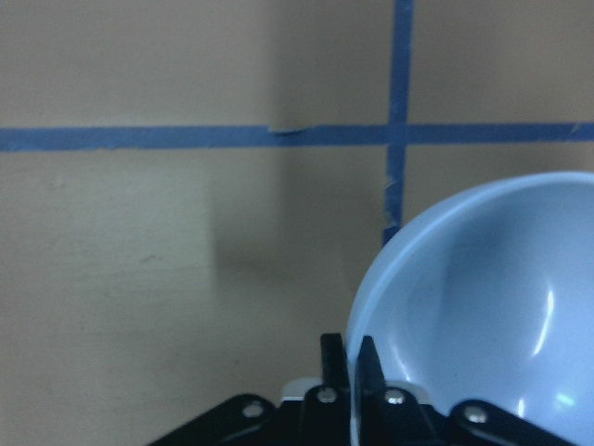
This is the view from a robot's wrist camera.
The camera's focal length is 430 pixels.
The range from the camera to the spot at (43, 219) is 196mm.
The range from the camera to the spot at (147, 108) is 195mm.
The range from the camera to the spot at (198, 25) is 192mm.
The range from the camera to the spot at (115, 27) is 187mm.
